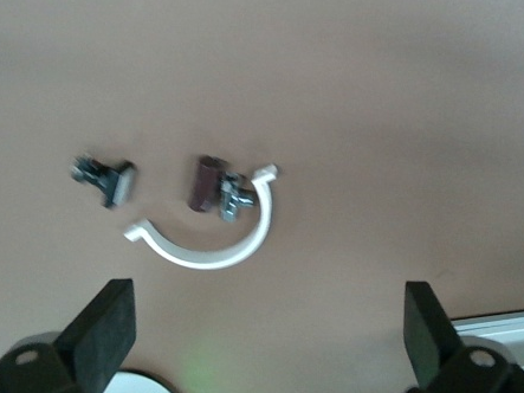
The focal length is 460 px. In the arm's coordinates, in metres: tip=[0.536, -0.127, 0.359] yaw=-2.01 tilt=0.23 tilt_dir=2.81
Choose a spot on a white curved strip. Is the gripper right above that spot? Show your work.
White curved strip: pixel (191, 258)
Spot straight below the gripper: (279, 86)
Offset right in the picture ~ -0.118 m
Offset up in the picture ~ -0.215 m
Picture right, in the arm's axes = (cos(yaw), sin(yaw)) = (cos(-2.01), sin(-2.01)) = (-0.425, -0.905)
Picture up, in the arm's axes = (-sin(yaw), cos(yaw)) = (0.905, -0.425)
Move = offset right * picture right + offset up * picture up = -0.118 * (-0.425, -0.905) + (-0.215) * (0.905, -0.425) = (-0.144, 0.198) m
New position = tip + move = (0.536, -0.127) + (-0.144, 0.198) = (0.392, 0.071) m
Length of the move = sqrt((-0.144)**2 + 0.198**2) = 0.245 m
Lined up (within 0.02 m)? 0.245 >= 0.02, so no
